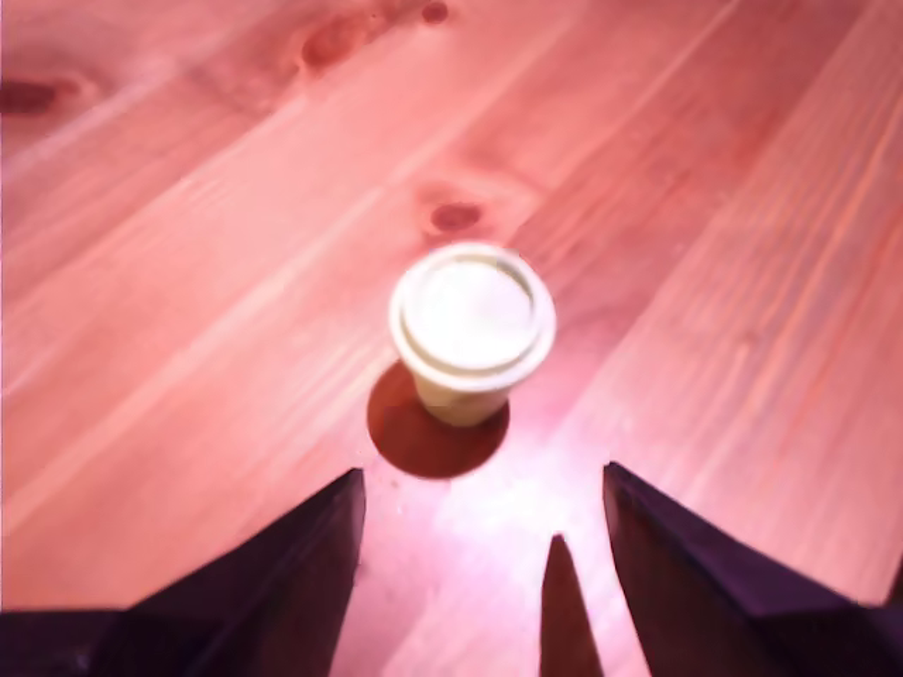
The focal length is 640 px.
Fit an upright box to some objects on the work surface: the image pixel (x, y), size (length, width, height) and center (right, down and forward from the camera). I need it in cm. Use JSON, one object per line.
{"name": "white paper cup", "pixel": [470, 322], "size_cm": [3.4, 3.4, 4.1], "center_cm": [0.3, 0.4, 15.4]}

